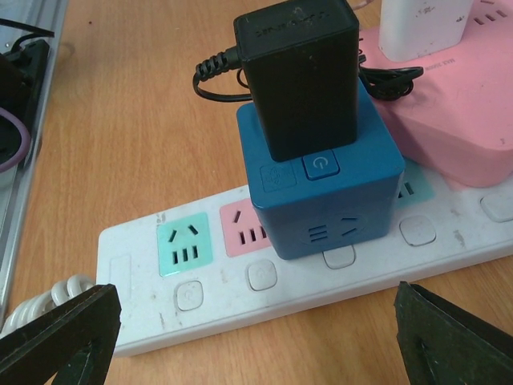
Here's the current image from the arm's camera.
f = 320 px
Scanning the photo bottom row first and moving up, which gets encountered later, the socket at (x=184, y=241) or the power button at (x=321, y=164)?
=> the power button
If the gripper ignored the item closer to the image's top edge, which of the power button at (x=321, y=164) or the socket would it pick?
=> the socket
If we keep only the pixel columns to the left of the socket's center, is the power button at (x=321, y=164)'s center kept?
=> no
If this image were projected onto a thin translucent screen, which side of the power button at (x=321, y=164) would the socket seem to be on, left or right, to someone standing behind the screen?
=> right
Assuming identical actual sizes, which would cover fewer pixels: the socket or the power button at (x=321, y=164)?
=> the socket
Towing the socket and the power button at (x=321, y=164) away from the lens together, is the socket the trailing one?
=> no
